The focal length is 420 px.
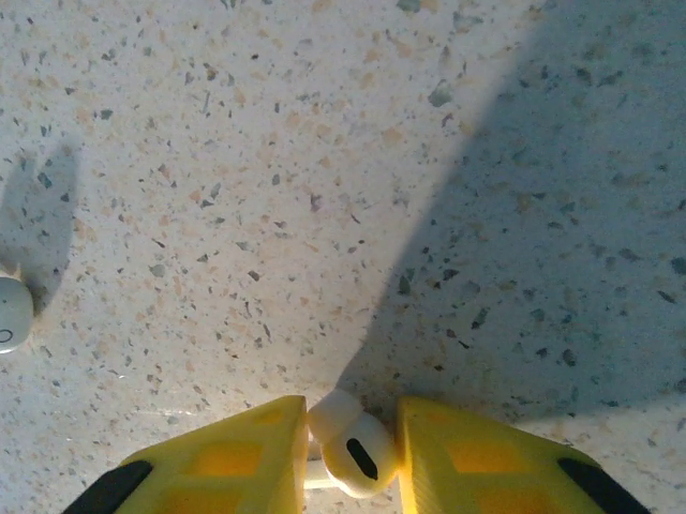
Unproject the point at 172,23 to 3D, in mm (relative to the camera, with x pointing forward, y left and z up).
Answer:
(89, 37, 51)

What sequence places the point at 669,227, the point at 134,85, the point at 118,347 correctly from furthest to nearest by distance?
the point at 118,347
the point at 134,85
the point at 669,227

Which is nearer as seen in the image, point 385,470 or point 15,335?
point 385,470

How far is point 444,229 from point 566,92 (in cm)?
3.1

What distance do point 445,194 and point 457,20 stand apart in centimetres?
3.0

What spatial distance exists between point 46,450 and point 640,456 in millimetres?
167

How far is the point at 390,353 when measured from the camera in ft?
0.299

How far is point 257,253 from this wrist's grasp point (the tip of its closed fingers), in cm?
4.2

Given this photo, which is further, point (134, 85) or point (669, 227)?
point (134, 85)

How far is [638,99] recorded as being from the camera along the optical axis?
0.221ft

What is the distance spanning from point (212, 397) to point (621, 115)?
108 millimetres

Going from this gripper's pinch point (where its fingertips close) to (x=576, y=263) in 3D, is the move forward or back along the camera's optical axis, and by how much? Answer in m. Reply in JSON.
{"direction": "back", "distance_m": 0.017}

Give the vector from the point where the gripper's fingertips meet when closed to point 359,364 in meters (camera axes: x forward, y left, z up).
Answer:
(0.001, -0.002, 0.011)

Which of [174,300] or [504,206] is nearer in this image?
[504,206]

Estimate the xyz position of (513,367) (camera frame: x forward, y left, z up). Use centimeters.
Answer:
(8.4, -3.4, -2.1)

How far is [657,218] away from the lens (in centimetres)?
7.0

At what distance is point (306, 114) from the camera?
0.278 feet

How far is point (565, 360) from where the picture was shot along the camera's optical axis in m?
0.080

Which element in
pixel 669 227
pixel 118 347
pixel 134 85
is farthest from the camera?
pixel 118 347

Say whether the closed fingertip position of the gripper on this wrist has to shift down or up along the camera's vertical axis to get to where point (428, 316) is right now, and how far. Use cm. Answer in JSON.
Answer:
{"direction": "up", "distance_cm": 2.3}

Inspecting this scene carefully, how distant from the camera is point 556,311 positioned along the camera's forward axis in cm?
7.9

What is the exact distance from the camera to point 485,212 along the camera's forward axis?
0.257 feet

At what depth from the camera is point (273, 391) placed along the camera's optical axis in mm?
103

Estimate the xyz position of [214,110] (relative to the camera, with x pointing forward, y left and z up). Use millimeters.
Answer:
(90, 28, 33)

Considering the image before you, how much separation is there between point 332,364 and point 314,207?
3.6cm

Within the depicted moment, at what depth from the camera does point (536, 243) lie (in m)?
0.077

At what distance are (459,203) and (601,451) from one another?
57 mm
